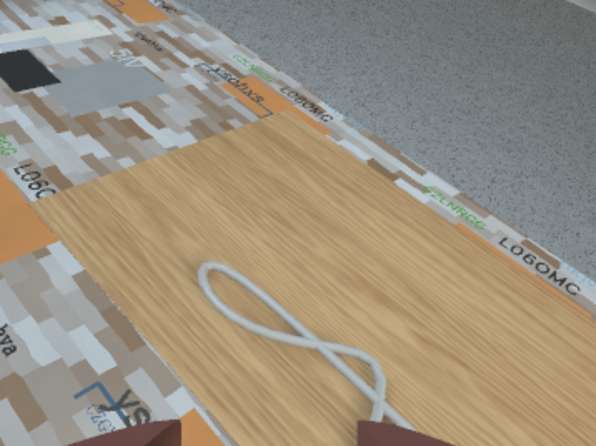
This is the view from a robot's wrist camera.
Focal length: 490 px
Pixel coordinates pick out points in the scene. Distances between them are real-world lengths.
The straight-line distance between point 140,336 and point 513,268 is 24cm.
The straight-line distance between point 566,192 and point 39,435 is 215cm.
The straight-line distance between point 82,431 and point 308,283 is 14cm.
